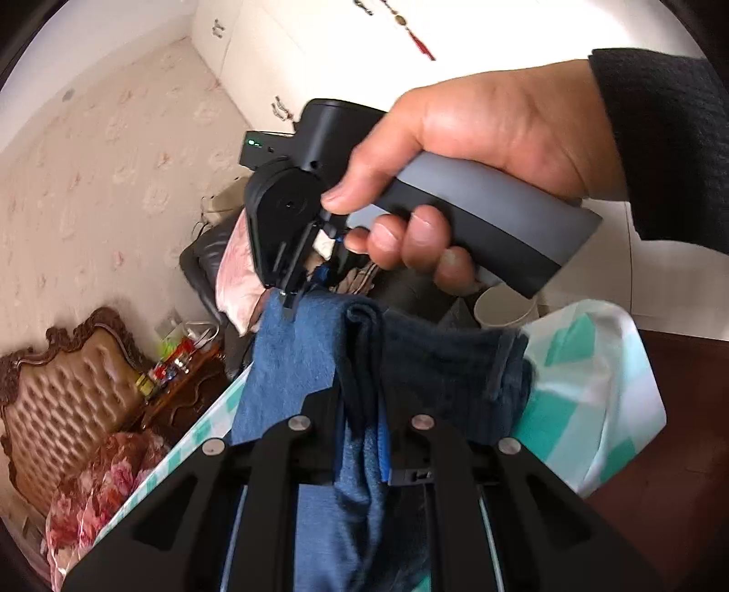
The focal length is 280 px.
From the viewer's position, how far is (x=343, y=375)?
10.2cm

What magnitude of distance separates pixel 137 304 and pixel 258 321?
1.024 m

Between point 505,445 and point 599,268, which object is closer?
point 505,445

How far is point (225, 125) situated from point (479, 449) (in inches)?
74.77

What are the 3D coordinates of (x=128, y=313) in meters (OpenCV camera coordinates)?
(-1.280, 0.061, 1.137)

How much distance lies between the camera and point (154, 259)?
1.205 meters

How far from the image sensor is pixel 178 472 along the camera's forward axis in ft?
0.168

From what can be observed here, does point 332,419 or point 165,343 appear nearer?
point 332,419

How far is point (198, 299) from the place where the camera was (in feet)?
4.453

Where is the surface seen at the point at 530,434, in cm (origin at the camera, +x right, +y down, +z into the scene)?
(12.0, 9.4, 15.9)

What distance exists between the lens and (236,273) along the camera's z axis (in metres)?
0.762

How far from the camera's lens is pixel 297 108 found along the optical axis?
1.055 metres

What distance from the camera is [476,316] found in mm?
912

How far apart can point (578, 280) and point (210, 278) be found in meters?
1.455

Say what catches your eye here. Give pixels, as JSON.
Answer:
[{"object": "blue denim pants", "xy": [291, 364]}]

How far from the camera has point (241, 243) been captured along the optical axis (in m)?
0.798

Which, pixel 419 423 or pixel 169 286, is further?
pixel 169 286

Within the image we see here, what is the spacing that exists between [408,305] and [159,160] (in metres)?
1.565
